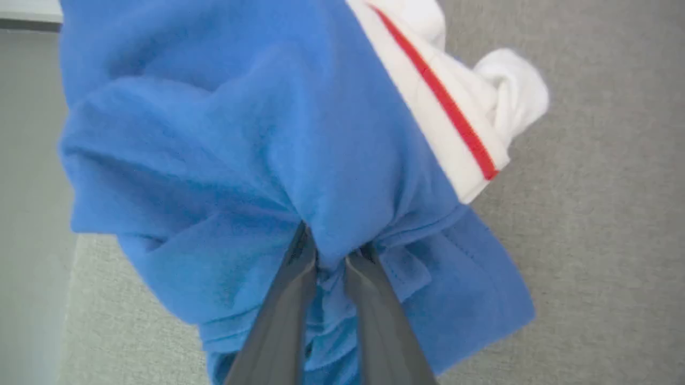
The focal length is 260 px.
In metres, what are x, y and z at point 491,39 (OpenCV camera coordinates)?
(0.088, -0.098, 0.149)

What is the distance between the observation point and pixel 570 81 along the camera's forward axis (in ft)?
0.476

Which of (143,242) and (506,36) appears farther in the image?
(506,36)

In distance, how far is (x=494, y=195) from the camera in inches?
5.29

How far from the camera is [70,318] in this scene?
0.151m

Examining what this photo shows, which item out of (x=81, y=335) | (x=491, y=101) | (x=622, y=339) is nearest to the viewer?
(x=491, y=101)

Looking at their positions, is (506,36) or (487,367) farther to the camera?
(506,36)

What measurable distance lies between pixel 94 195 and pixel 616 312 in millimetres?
247

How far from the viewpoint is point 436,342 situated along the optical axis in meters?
0.107

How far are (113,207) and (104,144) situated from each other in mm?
25

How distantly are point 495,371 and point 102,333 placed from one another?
0.706 feet

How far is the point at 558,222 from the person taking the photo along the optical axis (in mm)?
132

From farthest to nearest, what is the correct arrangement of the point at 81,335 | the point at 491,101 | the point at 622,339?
the point at 81,335, the point at 622,339, the point at 491,101

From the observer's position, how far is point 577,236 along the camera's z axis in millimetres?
131

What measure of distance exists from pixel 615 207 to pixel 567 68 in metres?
0.085

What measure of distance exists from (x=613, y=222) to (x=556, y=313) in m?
0.059

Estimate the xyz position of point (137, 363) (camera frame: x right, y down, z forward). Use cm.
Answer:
(-11.3, 8.8, 13.8)

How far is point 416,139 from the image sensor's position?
0.089 meters

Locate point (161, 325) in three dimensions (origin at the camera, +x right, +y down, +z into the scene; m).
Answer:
(-0.098, 0.065, 0.138)

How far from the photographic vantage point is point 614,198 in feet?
0.440

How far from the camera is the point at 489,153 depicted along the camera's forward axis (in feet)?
0.290

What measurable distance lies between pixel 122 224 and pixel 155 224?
0.038 feet

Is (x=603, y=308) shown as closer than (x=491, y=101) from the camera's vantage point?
No
